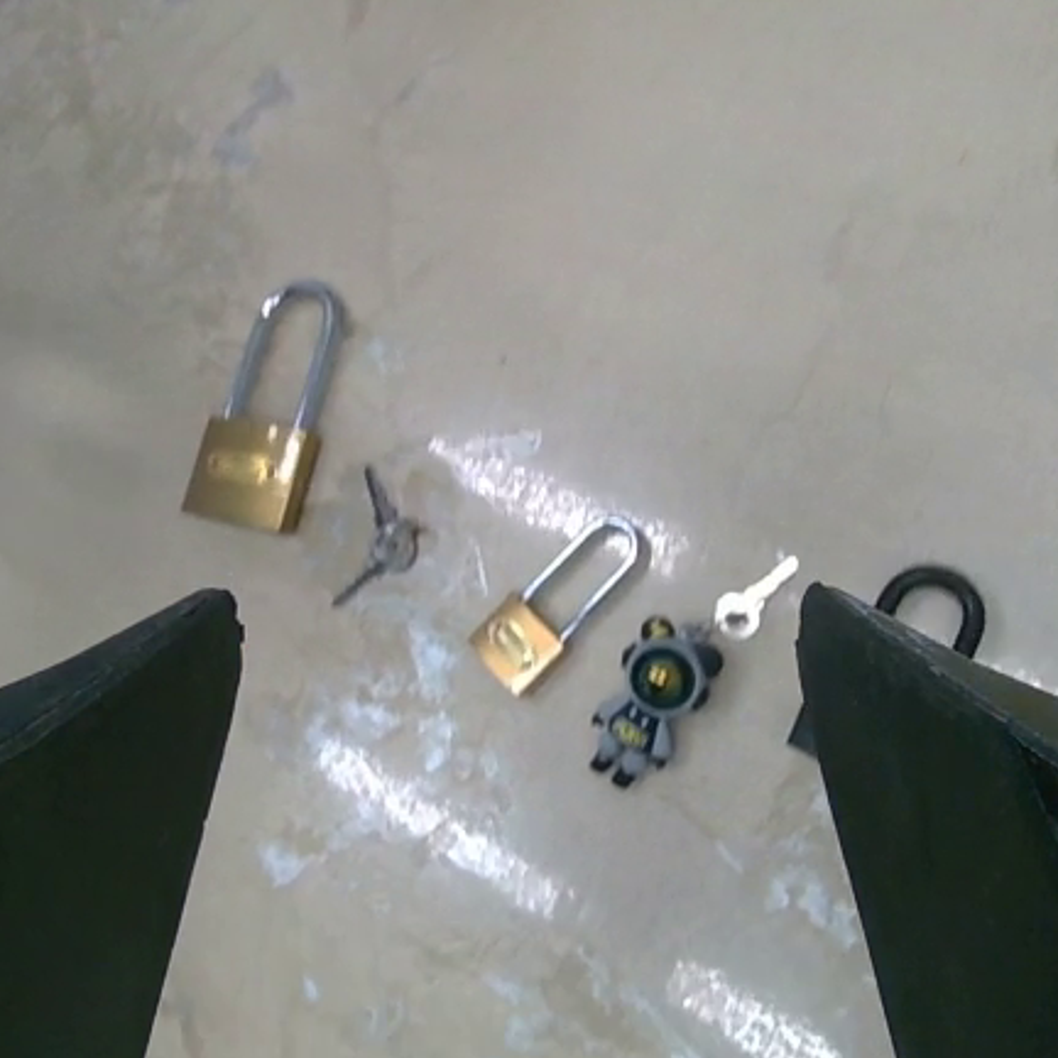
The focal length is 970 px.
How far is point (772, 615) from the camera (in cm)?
32.8
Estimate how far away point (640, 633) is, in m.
0.33
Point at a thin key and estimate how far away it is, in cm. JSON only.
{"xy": [735, 618], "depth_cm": 33.2}
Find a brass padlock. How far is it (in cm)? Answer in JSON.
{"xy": [251, 476], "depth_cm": 41.0}
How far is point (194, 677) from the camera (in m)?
0.13
